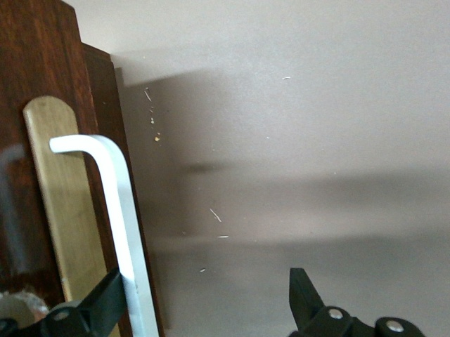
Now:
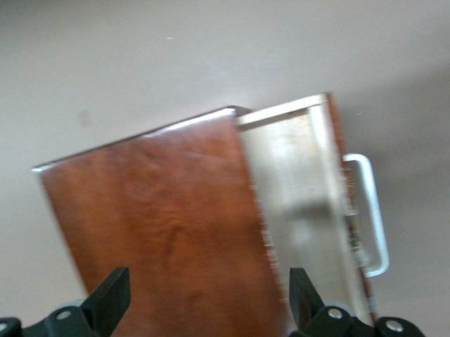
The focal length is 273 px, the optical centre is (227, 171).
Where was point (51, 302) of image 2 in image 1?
out of view
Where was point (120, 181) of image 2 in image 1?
out of view
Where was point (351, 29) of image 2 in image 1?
out of view
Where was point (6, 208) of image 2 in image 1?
out of view
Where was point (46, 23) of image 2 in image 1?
out of view
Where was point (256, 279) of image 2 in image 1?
out of view
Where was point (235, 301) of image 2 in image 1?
out of view
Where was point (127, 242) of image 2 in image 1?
out of view
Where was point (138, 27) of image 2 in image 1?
out of view
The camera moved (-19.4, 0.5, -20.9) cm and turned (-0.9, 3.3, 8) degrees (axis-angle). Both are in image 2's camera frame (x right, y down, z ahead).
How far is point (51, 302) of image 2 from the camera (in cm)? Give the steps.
Match in image 1: out of view, so can't triangulate
Estimated depth ~ 64.3 cm
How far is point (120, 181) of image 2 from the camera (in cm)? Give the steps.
Match in image 1: out of view, so can't triangulate
Estimated depth ~ 32.0 cm
